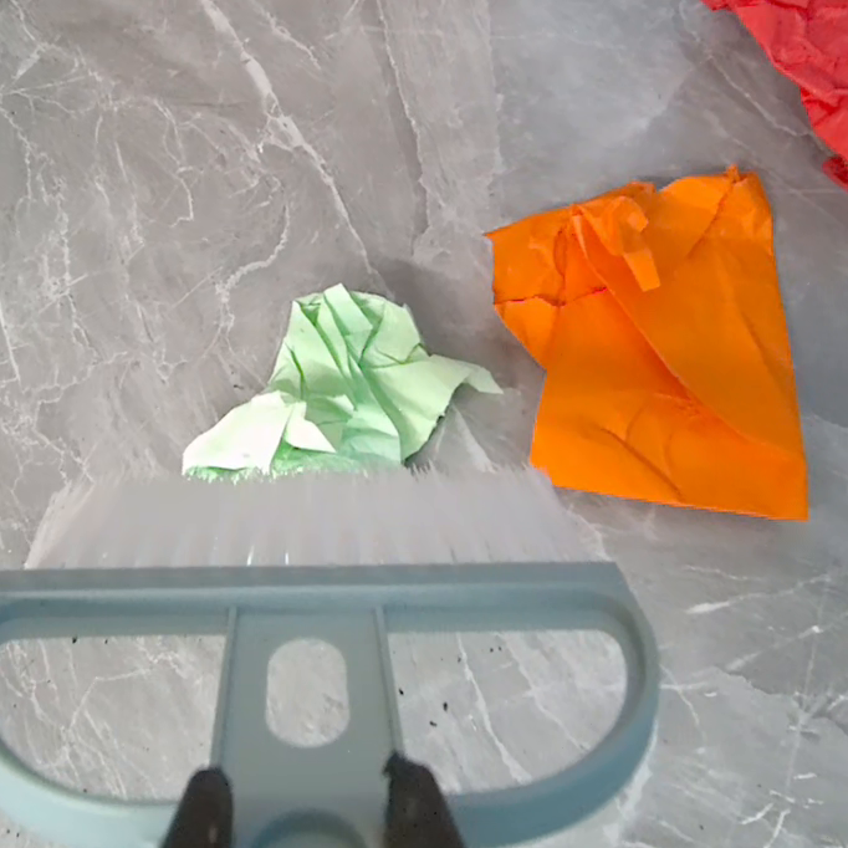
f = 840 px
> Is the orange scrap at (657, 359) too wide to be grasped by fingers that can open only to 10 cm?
No
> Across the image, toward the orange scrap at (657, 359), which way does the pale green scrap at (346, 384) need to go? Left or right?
Right
